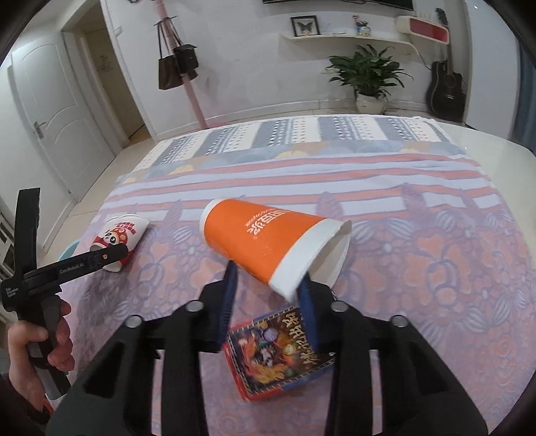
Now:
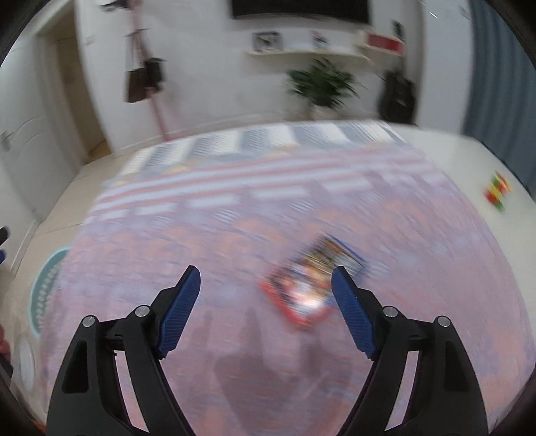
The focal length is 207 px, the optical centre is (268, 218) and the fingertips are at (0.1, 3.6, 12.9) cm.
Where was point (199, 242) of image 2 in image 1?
[179, 265]
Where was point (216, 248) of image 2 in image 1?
[193, 277]
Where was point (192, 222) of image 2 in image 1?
[180, 238]
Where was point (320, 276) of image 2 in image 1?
[293, 351]
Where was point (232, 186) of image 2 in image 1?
[230, 196]
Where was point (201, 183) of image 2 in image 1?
[200, 189]
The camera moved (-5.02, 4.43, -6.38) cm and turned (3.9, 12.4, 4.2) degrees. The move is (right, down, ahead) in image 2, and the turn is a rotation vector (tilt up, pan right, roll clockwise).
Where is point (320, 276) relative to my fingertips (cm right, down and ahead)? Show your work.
Match in image 1: (293, 351)
Lens distortion: too large to triangulate
Estimated depth ≈ 17.7 cm
Right of the camera ≈ 4.7 cm
Down from the camera ≈ 5.3 cm
From the fingertips = (right, down, depth) - fingertips = (4.7, 5.3, 17.7) - (0.1, 3.6, 12.9) = (4.6, 1.7, 4.8) cm
If I closed now, would that point be between the fingertips? no
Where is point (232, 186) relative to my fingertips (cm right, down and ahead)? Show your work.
Match in image 1: (230, 196)
Lens distortion: small
With the camera's turn undone = (230, 196) rotated by (-3.9, -12.4, -4.2) degrees = (180, 214)
Shift in x = 180 - 232 = -52 px
Pixels from centre = 180 - 268 = -88 px
Depth = (focal length × move right - pixels from centre × move ahead) / shift = (207 × (-5.02) - (-88) × (-6.38)) / (-52) = (-1039.14 - 561.44) / (-52) = -1600.58 / (-52) = 30.8 cm
Right of the camera = (x - centre x) × depth / focal length = (232 - 268) × 30.8 / 207 = -5.4 cm
Down from the camera = (y - centre y) × depth / focal length = (186 - 218) × 30.8 / 207 = -4.8 cm
From the fingertips = (right, down, depth) - fingertips = (-5.4, -4.8, 30.8) - (0.1, 3.6, 12.9) = (-5.5, -8.4, 17.9) cm
If I closed now, would that point be between the fingertips? no
